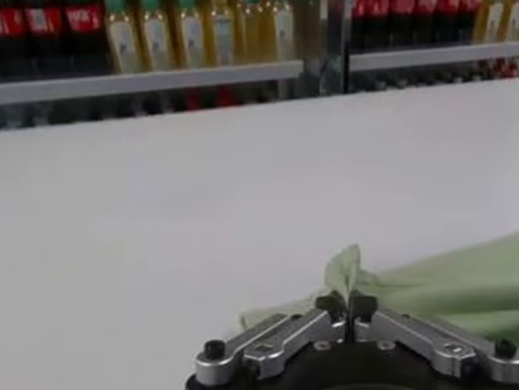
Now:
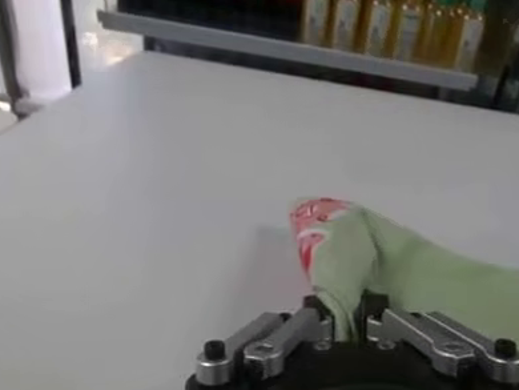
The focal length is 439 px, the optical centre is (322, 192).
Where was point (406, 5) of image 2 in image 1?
[214, 11]
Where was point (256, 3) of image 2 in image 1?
[52, 44]
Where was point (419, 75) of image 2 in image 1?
[249, 74]
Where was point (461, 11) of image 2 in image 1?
[268, 4]
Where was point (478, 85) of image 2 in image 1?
[305, 69]
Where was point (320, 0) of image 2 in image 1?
[124, 26]
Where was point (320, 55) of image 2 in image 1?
[143, 81]
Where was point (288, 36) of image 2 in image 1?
[102, 71]
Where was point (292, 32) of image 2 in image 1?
[104, 65]
